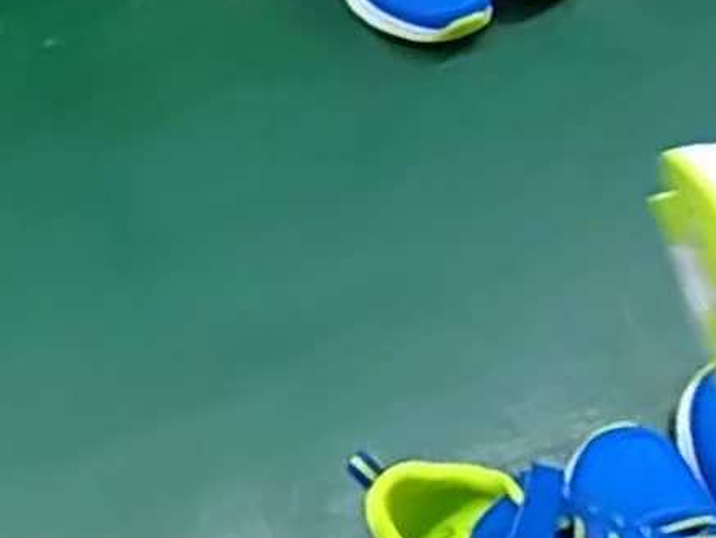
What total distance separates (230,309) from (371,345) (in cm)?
9.5

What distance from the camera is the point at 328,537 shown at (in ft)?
2.139

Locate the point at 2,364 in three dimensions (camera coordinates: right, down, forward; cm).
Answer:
(-21.9, 5.9, 73.5)

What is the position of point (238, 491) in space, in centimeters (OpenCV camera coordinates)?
(-6.6, 12.2, 66.7)

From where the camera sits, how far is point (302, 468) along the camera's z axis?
676 mm

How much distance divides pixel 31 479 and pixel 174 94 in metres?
0.262

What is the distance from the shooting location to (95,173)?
776 millimetres

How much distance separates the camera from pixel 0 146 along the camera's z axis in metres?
0.766

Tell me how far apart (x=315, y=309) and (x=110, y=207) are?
148 mm

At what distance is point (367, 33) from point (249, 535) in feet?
1.123

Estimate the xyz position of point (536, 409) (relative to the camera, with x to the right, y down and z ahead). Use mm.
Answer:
(101, 80, 701)

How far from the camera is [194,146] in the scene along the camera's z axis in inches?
30.92

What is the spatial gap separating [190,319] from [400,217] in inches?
5.85

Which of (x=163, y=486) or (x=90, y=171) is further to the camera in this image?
(x=90, y=171)

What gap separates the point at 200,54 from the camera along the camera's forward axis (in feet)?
2.604

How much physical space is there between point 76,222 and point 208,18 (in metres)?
0.162

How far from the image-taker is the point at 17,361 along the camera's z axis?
29.07 inches

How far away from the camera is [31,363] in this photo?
2.435 feet

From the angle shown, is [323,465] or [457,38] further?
[457,38]

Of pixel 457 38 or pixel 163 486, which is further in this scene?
pixel 457 38

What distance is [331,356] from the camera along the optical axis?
0.750 metres
